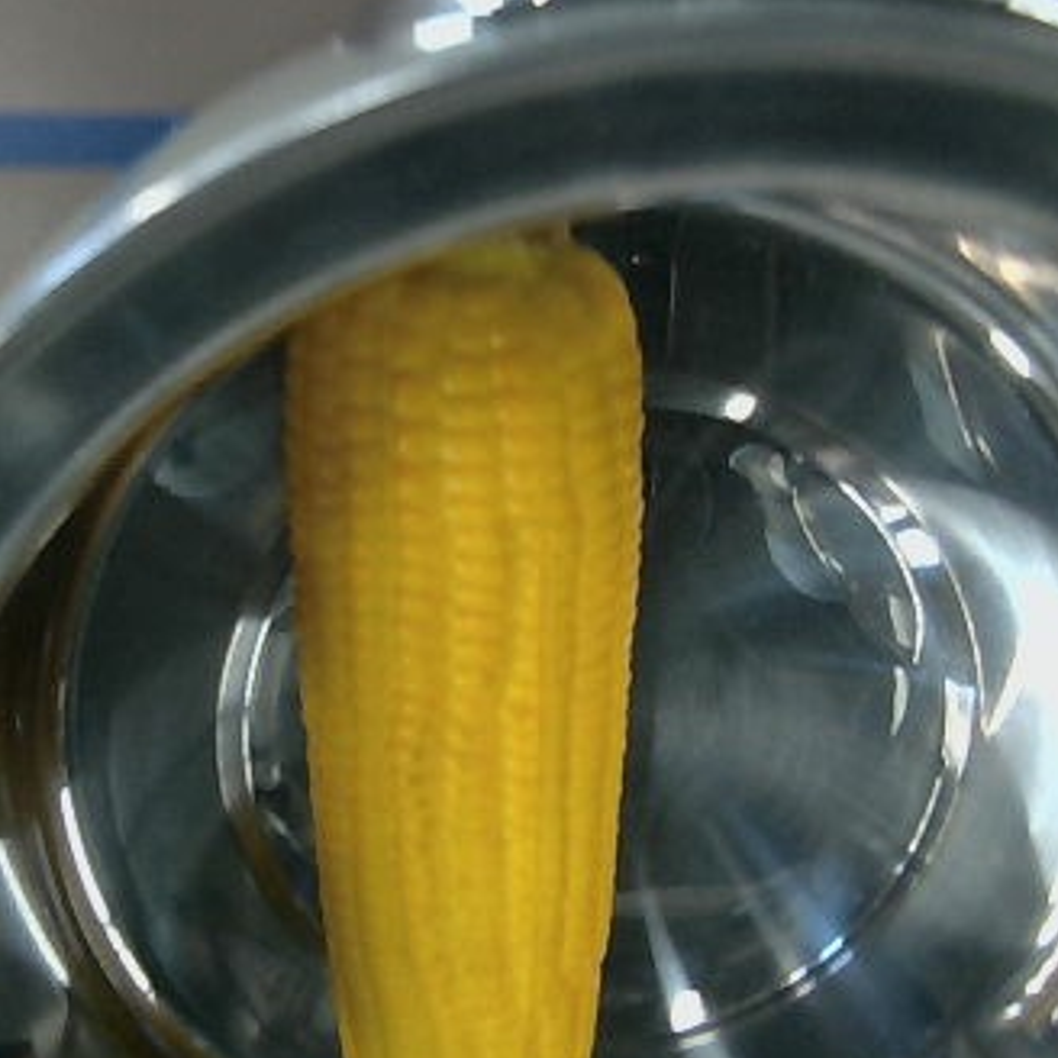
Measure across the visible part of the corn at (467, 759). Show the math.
Actual size: about 4.6 cm
Edges: (311, 759), (620, 759)
Apparent size = 620 - 311 = 309 px
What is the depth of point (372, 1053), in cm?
23.1
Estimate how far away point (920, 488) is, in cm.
25.0
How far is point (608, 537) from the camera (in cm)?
20.1
